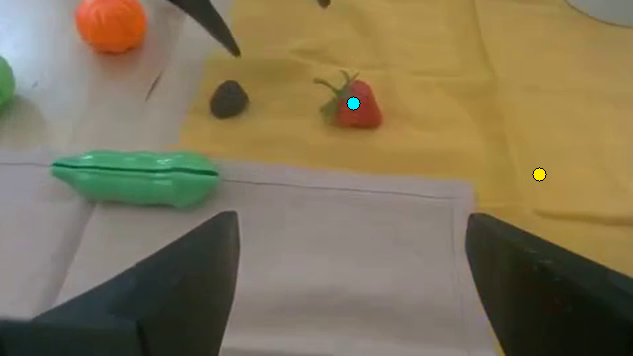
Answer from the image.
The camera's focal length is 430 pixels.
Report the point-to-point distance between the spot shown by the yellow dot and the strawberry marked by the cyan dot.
Approximately 0.130 metres

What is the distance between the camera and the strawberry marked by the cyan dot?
Approximately 0.287 metres

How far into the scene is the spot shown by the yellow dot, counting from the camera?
Approximately 0.288 metres

